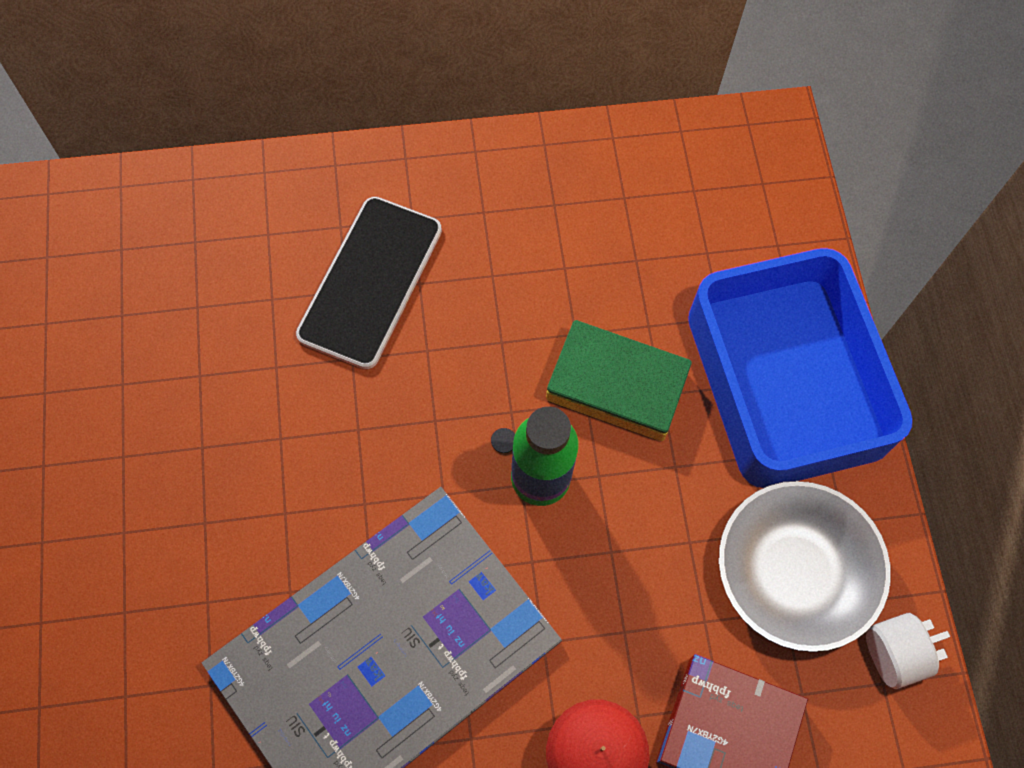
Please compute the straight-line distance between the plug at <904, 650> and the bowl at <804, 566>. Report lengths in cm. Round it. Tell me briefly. I'd say 9 cm.
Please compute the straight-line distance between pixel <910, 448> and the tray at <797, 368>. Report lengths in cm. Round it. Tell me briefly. I'd say 76 cm.
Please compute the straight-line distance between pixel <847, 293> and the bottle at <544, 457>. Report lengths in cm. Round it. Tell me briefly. I'd say 29 cm.
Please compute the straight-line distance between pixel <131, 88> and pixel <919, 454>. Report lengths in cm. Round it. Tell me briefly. I'd say 109 cm.
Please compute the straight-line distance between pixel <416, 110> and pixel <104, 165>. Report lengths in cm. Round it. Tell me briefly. I'd say 43 cm.
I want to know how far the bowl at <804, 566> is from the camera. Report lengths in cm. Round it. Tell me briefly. I'd say 86 cm.
